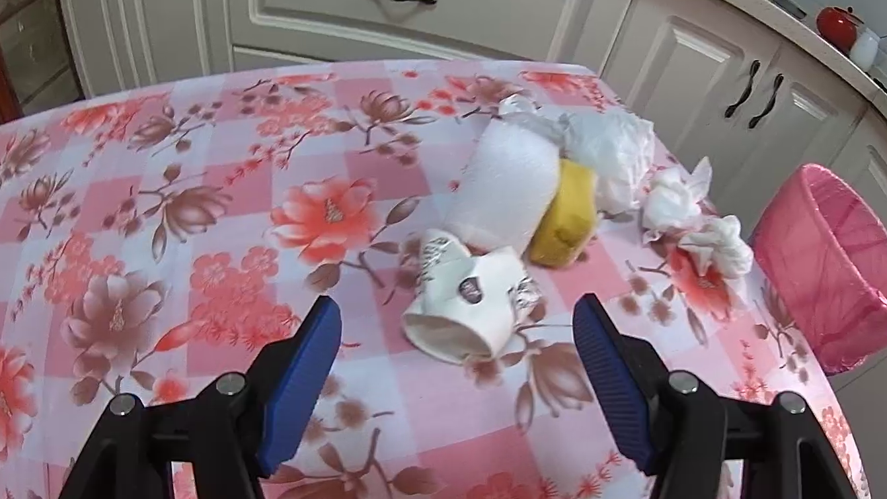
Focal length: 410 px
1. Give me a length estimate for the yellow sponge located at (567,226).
71 millimetres.
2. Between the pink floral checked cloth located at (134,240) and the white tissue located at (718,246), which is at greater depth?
The white tissue.
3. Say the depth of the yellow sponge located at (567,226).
238 millimetres.
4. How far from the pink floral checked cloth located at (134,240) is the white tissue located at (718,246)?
432 millimetres.
